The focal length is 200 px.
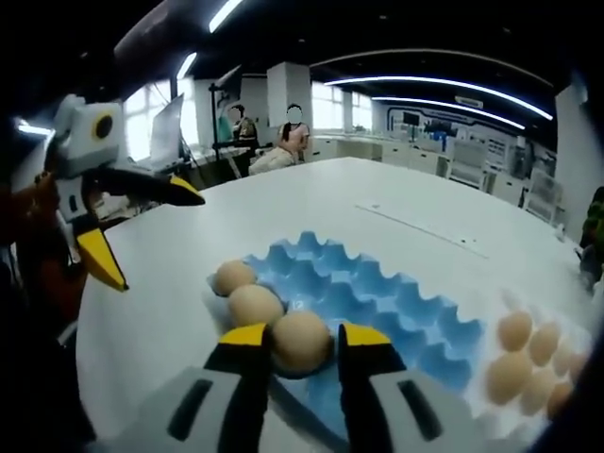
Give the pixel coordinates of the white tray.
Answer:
(574, 339)

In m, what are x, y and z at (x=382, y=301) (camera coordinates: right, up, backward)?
(0.063, -0.055, -0.144)

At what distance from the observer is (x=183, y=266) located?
9.75 inches

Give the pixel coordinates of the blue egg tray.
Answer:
[377,293]

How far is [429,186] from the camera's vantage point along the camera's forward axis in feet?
1.91

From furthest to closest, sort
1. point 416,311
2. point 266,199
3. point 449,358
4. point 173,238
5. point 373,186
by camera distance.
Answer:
1. point 373,186
2. point 266,199
3. point 173,238
4. point 416,311
5. point 449,358

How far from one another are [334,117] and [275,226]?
20.193 feet

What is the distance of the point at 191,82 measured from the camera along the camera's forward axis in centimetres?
282.4

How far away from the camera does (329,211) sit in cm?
39.4

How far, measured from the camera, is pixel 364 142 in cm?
310.2

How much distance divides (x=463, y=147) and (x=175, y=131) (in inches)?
98.59

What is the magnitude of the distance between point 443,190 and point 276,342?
700mm

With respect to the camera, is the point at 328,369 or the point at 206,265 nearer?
the point at 328,369

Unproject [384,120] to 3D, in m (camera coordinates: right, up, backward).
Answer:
(2.865, 4.068, -5.848)

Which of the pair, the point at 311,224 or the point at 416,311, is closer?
the point at 416,311

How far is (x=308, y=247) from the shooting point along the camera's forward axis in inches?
9.94

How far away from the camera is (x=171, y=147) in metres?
0.53

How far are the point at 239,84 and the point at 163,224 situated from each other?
1520 mm

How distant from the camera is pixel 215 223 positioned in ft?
1.21
